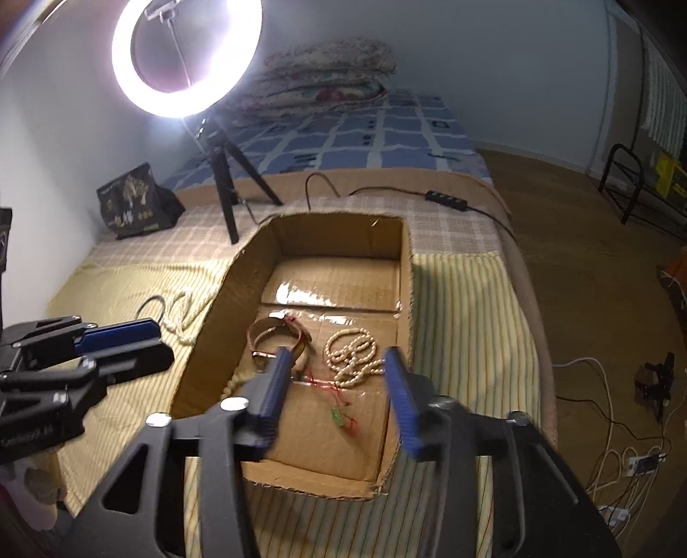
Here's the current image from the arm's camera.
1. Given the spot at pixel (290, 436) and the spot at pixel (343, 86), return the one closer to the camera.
the spot at pixel (290, 436)
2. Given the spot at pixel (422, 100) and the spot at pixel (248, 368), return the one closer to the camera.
the spot at pixel (248, 368)
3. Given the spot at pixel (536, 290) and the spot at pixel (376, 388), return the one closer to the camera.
the spot at pixel (376, 388)
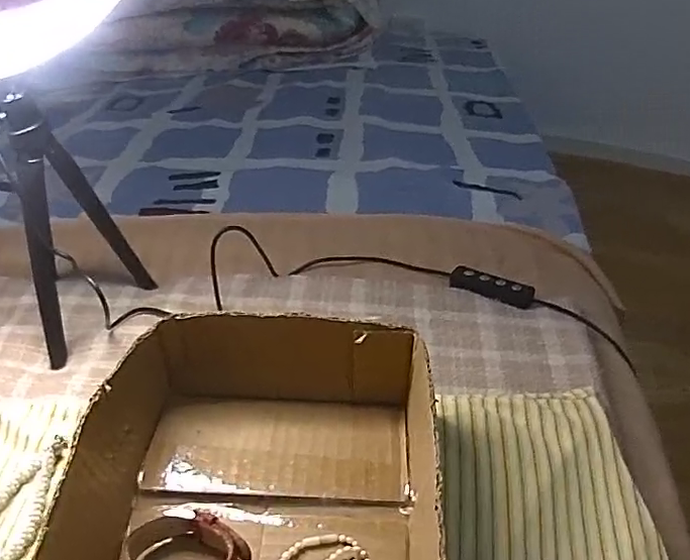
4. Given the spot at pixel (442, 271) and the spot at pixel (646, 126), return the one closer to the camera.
the spot at pixel (442, 271)
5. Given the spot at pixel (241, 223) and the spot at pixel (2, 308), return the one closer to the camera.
the spot at pixel (2, 308)
